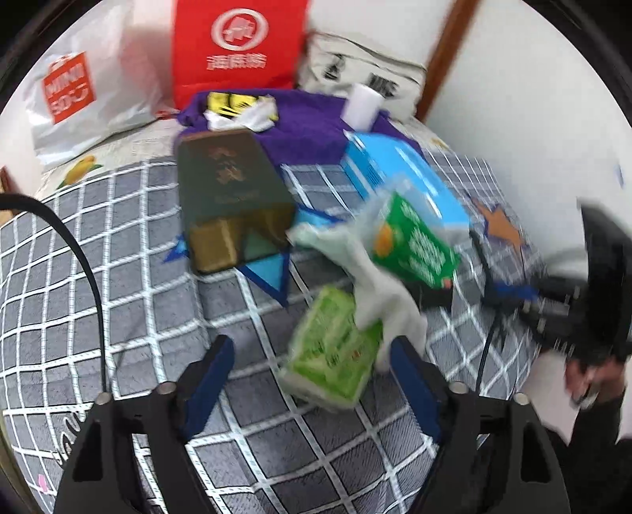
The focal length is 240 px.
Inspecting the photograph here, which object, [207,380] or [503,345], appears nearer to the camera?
[207,380]

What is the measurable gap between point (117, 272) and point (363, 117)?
16.54 inches

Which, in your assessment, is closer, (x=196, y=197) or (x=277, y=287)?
(x=196, y=197)

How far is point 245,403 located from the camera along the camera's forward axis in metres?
0.137

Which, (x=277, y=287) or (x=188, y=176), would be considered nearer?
(x=188, y=176)

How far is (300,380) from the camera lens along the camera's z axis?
139mm

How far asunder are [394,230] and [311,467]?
0.560ft

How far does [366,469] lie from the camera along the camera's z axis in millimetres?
126

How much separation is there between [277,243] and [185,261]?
0.078 metres

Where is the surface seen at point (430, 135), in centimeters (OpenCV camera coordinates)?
(31.5, -36.8, 51.0)

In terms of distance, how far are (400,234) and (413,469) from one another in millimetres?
183

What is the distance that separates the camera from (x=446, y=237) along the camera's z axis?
20.6 centimetres

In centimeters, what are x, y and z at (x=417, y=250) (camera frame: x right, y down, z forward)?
(8.3, -1.9, 17.8)

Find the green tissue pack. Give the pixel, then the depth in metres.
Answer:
[336,348], 0.147 metres

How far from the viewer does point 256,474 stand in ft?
0.364

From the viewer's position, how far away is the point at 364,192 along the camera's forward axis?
263mm

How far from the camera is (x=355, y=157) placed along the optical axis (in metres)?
0.262

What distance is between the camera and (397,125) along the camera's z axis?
46.9 cm
